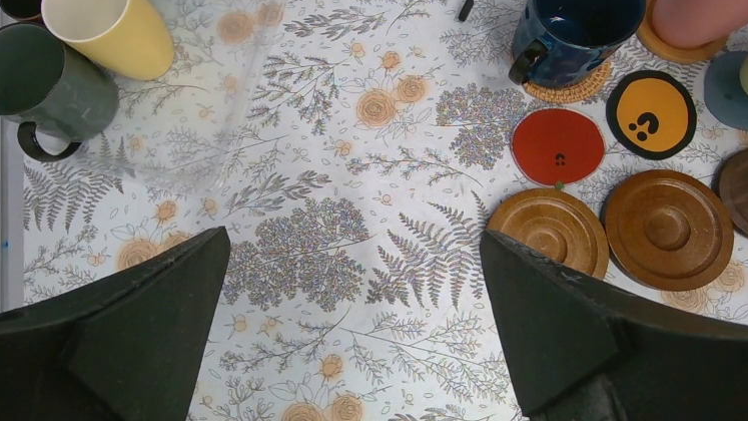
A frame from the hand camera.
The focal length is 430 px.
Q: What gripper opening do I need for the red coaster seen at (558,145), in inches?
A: 3.4
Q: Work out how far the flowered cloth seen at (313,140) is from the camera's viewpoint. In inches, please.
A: 17.1
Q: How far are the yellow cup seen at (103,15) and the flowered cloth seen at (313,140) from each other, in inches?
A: 9.3
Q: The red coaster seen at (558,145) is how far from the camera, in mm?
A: 413
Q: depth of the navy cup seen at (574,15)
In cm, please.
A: 41.3
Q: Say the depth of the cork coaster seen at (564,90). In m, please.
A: 0.421
